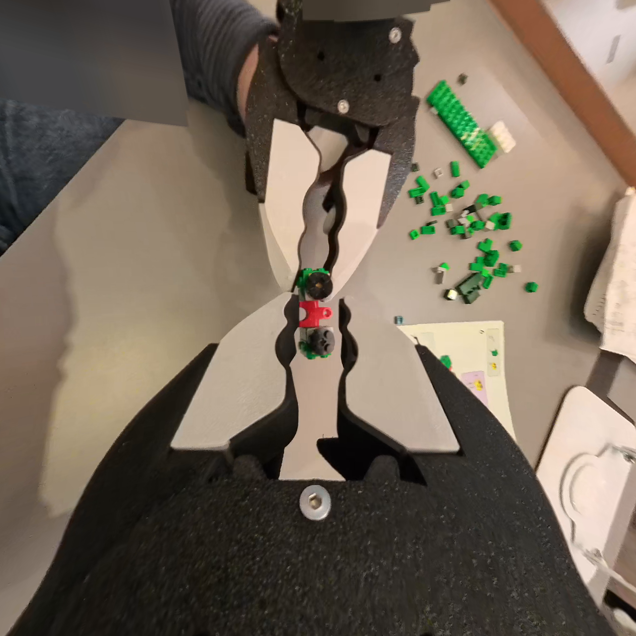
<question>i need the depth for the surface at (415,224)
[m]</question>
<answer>Somewhere near 0.276 m.</answer>
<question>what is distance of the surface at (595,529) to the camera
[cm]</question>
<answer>34.9 cm or so.</answer>
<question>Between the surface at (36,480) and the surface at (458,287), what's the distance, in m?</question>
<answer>They're about 0.387 m apart.</answer>
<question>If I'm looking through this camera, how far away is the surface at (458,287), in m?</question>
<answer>0.286 m.</answer>
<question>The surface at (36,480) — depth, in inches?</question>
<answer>Its depth is about 7.3 in.</answer>
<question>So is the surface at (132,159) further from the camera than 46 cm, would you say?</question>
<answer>no</answer>
